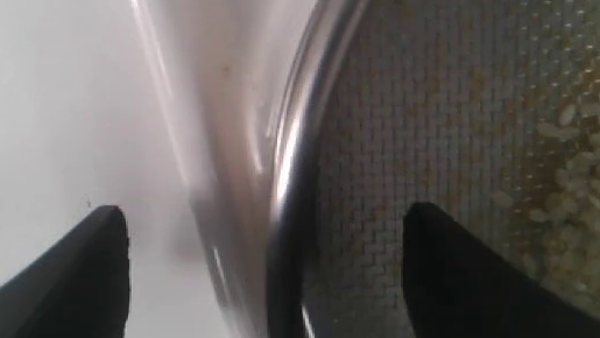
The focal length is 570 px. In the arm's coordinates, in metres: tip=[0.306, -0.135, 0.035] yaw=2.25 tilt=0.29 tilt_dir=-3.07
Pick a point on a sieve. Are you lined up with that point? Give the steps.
Sieve: pixel (472, 14)
Going straight down, the gripper lands at: (257, 230)
Gap right in the picture ≈ 0.049 m
Gap up in the picture ≈ 0.048 m
Picture right, in the arm's axes = (cos(yaw), sin(yaw)) = (cos(2.25), sin(2.25)) = (-0.628, 0.778)
Picture up, in the arm's axes = (-sin(yaw), cos(yaw)) = (-0.778, -0.628)
Move = gap right × picture right + gap up × picture up = 0.049 × (-0.628, 0.778) + 0.048 × (-0.778, -0.628) = (-0.068, 0.008) m
Target = tip + move = (0.306, -0.135) + (-0.068, 0.008) = (0.238, -0.127) m
Distance to move = √((-0.068)² + 0.008²) = 0.068 m
Lined up (within 0.02 m)? 0.068 ≥ 0.02, so no
